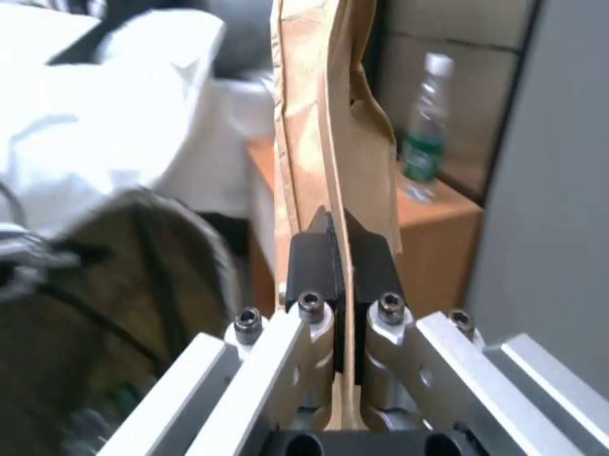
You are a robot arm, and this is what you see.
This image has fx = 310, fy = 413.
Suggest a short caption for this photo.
Gripper holding folded brown paper

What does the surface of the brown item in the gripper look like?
Plain brown, with folds and creases

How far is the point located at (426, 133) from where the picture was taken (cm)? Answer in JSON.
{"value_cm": 51}

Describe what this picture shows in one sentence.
A robot gripper holds a piece of brown paper or a paper bag upright, with a blurry room behind it containing a wooden cabinet, a bottle with a green label and some white material.

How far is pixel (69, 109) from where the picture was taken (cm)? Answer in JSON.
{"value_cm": 57}

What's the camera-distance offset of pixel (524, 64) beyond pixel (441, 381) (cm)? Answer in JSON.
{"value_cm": 39}

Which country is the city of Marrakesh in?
Marrakesh is in Morocco.

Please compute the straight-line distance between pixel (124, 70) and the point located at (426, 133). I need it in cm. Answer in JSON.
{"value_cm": 58}

